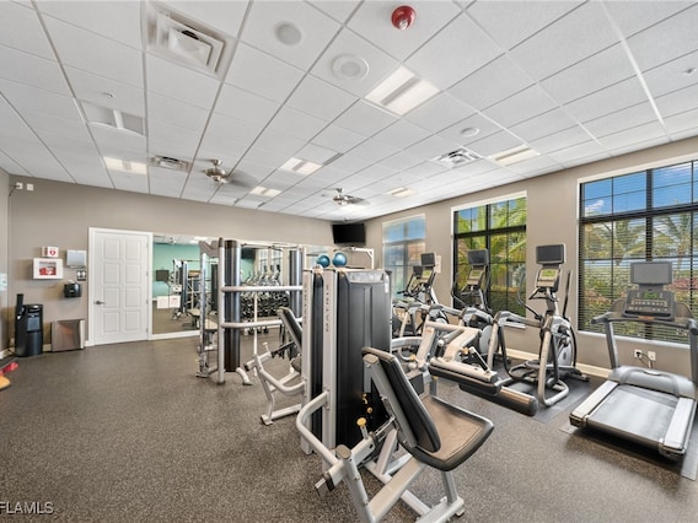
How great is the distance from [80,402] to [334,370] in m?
3.33

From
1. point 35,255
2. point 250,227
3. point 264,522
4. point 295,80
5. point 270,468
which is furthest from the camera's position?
point 250,227

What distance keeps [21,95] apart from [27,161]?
104 inches

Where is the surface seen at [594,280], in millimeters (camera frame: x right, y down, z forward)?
(3851, 298, 4506)

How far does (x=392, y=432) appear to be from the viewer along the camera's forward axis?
79.5 inches

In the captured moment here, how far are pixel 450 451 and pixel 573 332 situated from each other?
4058 mm

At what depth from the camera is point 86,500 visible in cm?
204

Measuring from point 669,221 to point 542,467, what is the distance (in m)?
3.84

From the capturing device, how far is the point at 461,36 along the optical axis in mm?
2175

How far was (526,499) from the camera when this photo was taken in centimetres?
194

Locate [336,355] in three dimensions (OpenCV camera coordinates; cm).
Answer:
(-9, 71, 225)

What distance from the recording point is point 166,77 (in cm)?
277

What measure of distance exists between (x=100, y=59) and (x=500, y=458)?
4.63 m

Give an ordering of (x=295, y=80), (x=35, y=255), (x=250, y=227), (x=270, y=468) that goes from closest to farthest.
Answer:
1. (x=270, y=468)
2. (x=295, y=80)
3. (x=35, y=255)
4. (x=250, y=227)

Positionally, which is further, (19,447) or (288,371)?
(288,371)

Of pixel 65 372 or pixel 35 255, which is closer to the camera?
pixel 65 372

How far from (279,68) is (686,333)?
5708 mm

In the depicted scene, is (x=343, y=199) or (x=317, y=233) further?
(x=317, y=233)

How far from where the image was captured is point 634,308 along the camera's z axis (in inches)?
133

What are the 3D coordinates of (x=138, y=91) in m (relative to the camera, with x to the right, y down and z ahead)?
(-2.02, -1.64, 2.98)

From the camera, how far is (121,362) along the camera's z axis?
513cm

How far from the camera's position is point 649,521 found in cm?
174

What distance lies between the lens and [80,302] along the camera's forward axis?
6190mm
